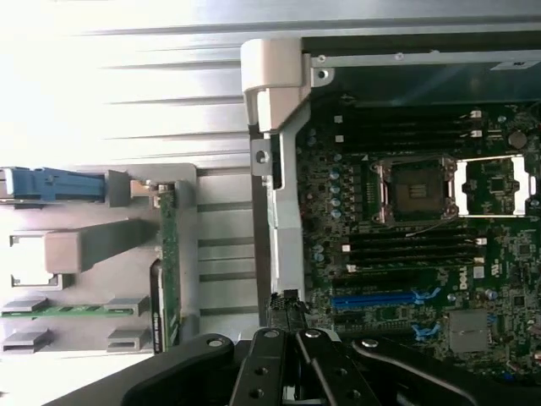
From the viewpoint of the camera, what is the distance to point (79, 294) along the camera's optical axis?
0.368 metres

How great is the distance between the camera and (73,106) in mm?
369

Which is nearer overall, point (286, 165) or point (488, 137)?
point (286, 165)

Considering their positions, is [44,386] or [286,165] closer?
[286,165]

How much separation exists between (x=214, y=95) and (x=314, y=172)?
0.465ft

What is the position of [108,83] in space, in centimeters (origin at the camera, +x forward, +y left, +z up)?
(36.9, 18.0, 13.8)

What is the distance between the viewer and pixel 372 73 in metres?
0.226

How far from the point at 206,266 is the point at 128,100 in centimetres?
20.6

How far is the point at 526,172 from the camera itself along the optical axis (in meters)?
0.317

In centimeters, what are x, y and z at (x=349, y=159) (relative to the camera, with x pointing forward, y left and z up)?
(36.0, -8.6, 5.1)

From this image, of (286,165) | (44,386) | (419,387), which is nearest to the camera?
(419,387)

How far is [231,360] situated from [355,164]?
0.972ft

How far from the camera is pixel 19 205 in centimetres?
32.8

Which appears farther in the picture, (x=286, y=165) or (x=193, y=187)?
(x=193, y=187)

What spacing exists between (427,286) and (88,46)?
462mm

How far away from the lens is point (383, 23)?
1.224 ft

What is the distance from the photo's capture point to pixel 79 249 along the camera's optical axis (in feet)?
0.752

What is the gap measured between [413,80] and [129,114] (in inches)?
11.54

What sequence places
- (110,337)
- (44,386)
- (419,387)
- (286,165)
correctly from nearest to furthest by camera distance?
1. (419,387)
2. (286,165)
3. (110,337)
4. (44,386)

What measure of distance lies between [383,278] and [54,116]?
16.05 inches

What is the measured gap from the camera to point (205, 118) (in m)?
0.373

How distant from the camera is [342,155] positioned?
0.359 m

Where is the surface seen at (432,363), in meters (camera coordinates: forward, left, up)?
(0.090, -0.044, -0.043)
